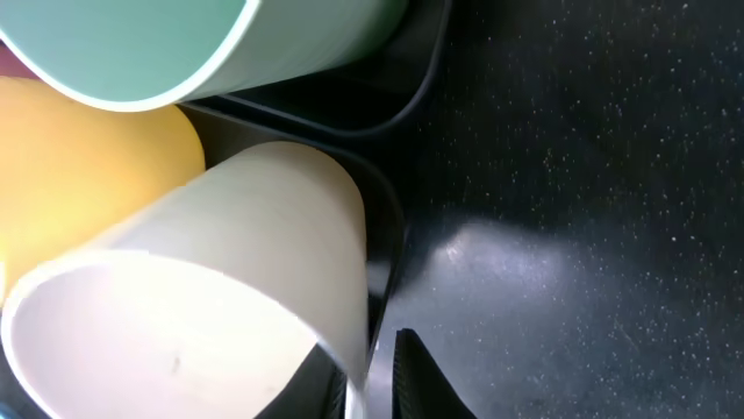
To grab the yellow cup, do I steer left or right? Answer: left
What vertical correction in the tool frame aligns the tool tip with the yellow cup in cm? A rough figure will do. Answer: up 4 centimetres
